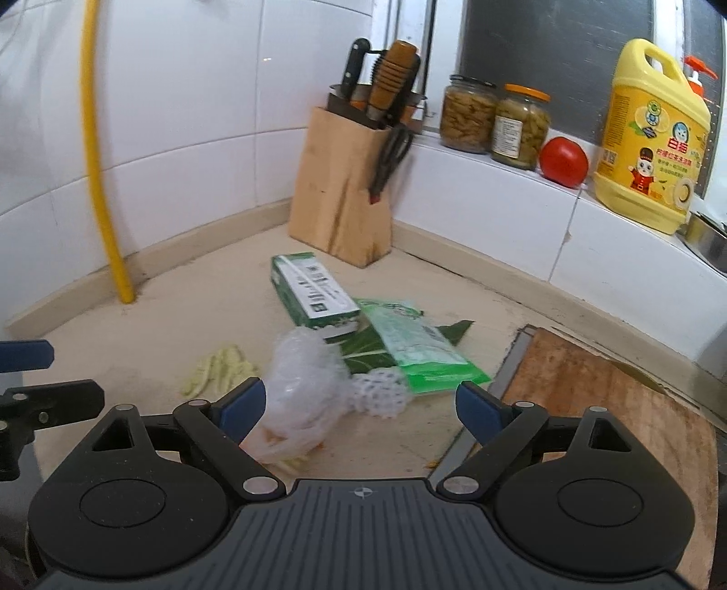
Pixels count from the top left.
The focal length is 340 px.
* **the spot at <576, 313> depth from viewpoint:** 15.2 inches.
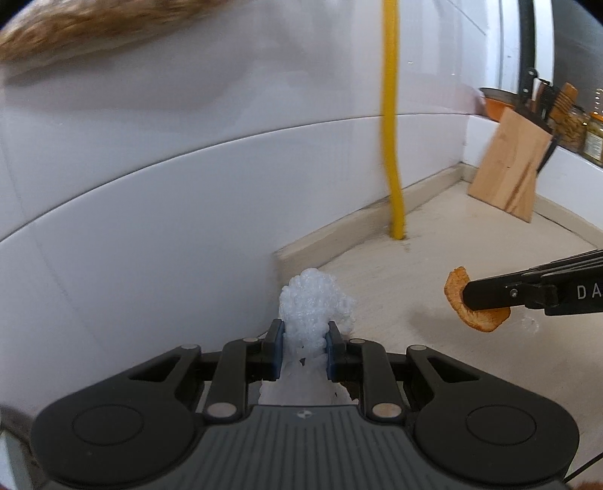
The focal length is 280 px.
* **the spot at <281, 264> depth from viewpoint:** 11.8 inches.
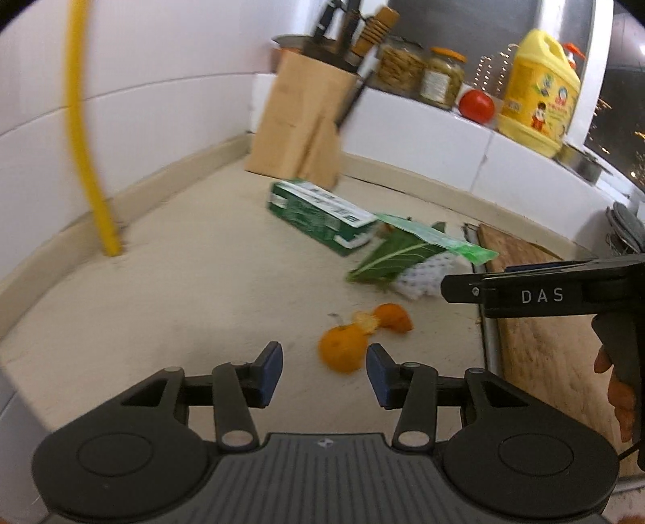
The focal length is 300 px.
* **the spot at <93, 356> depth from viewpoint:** 7.2 inches.
